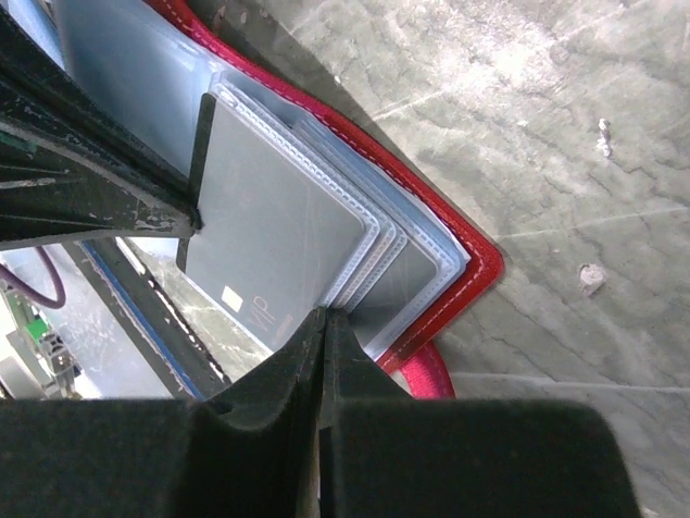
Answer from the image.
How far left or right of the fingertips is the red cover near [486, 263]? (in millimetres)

39 right

